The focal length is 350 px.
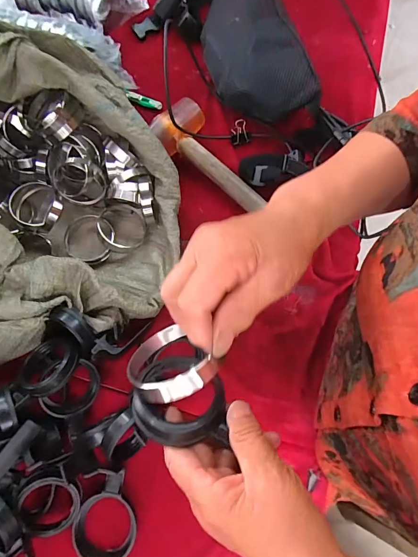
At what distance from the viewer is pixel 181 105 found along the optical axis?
51.6 centimetres

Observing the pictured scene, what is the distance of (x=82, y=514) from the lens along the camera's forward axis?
400 mm

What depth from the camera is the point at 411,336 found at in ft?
0.671

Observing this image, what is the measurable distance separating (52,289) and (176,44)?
0.490 m

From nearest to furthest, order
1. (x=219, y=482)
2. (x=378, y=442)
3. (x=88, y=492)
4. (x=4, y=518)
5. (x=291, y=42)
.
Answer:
(x=219, y=482) < (x=378, y=442) < (x=4, y=518) < (x=88, y=492) < (x=291, y=42)

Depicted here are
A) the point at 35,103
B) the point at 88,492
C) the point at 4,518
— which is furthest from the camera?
the point at 35,103

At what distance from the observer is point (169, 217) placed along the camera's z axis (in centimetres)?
47.3

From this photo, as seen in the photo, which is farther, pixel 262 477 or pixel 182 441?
pixel 182 441

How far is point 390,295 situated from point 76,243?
429mm

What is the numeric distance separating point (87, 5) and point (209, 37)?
0.230m

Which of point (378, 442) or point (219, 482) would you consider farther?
point (378, 442)

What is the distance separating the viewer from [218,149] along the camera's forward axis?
543 millimetres

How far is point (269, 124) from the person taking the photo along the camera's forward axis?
54.9cm

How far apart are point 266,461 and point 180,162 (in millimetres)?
432

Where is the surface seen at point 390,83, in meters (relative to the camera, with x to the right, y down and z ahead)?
(0.853, -0.926, 1.668)

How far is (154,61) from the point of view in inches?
23.38

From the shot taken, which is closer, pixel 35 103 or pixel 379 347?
pixel 379 347

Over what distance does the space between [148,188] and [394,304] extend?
1.144ft

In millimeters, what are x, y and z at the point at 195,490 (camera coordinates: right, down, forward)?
(-9, 135, 228)

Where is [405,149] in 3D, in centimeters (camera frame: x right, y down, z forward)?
(15.0, -10.0, 27.5)

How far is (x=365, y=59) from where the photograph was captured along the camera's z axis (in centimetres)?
62.1

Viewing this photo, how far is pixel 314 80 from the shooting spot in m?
0.482

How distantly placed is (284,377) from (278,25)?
506 mm
